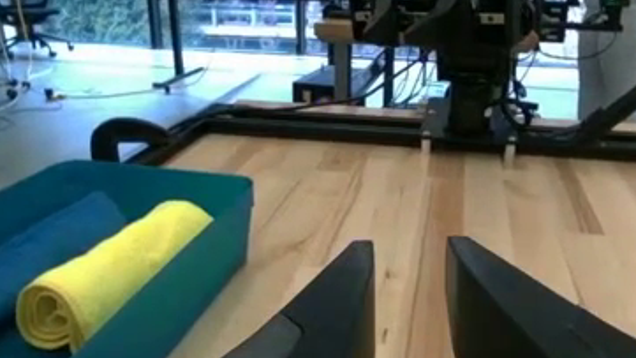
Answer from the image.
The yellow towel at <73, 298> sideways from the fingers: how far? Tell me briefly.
Approximately 7 inches to the left.
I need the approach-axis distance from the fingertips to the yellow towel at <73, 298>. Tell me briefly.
8 inches ahead.
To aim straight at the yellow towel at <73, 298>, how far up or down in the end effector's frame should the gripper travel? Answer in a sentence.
That's 5 inches down, gripper frame.
